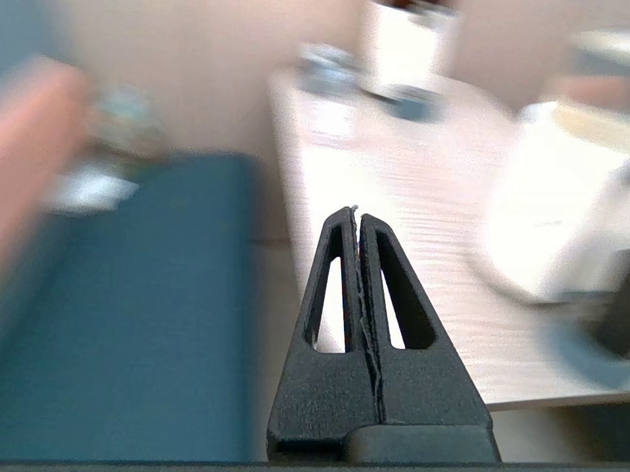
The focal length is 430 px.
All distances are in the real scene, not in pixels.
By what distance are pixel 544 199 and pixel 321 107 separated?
750mm

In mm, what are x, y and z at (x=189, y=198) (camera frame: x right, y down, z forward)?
(-376, -111, 1288)

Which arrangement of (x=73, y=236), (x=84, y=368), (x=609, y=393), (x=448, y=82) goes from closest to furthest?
(x=609, y=393) < (x=84, y=368) < (x=73, y=236) < (x=448, y=82)

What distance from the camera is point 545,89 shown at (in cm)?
155.0

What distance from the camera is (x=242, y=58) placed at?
138.9 centimetres

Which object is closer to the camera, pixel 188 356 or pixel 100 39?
pixel 188 356

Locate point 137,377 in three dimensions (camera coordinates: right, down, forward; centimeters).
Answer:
(-32.7, 26.1, 78.6)

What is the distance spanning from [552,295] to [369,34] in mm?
1098

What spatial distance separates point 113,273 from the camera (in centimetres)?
101.4

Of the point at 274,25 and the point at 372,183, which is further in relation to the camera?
the point at 274,25

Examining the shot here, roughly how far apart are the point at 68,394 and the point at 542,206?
82.3cm

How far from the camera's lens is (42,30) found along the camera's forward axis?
1062 millimetres

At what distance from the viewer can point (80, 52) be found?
1.261 m

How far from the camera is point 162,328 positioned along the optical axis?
0.885 metres

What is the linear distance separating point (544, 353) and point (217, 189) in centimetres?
104.2

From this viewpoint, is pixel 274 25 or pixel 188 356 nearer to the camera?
pixel 188 356

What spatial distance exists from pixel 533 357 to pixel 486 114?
868mm

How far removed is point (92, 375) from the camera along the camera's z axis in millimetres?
784

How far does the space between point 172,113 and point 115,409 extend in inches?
41.05

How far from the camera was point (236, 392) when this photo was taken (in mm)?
773

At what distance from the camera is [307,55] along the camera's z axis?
1410mm

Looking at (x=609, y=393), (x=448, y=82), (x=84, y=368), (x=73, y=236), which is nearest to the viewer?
(x=609, y=393)

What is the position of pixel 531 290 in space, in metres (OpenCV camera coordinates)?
(0.312, 0.078, 0.615)
